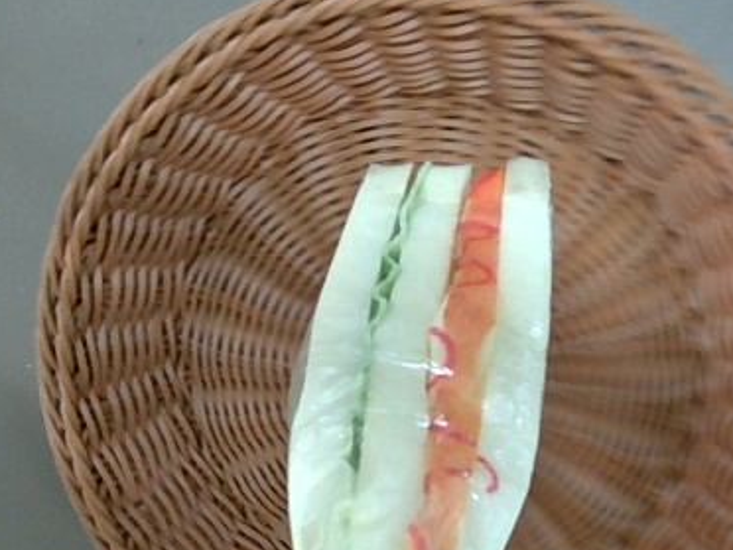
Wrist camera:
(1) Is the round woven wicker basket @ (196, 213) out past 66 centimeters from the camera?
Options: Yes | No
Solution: No
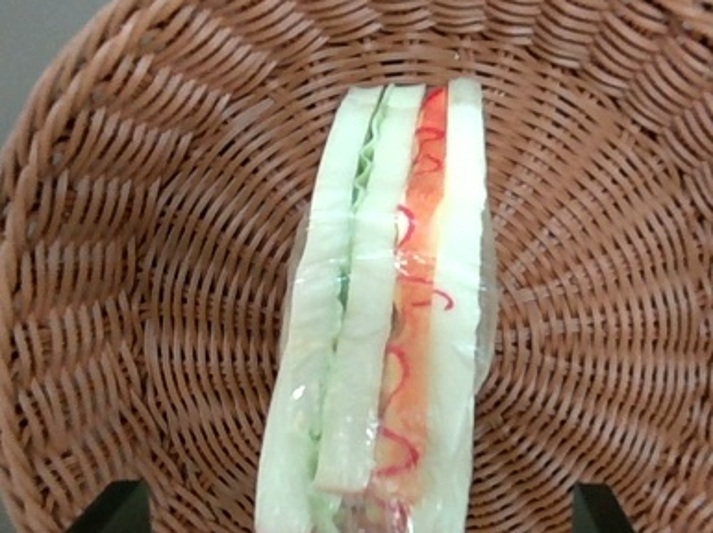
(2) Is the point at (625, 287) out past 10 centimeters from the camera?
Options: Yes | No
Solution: Yes
